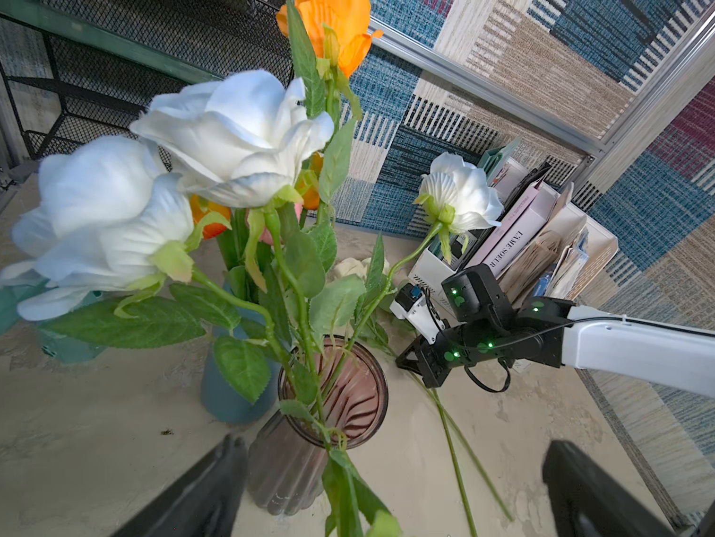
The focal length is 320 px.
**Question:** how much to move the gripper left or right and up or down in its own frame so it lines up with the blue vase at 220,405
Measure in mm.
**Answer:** left: 213, down: 212

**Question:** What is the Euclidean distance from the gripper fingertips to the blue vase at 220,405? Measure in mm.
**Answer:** 366

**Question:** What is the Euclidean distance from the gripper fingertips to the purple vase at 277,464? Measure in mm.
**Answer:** 284

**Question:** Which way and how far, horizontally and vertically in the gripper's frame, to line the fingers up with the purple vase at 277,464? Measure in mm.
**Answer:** left: 122, down: 213

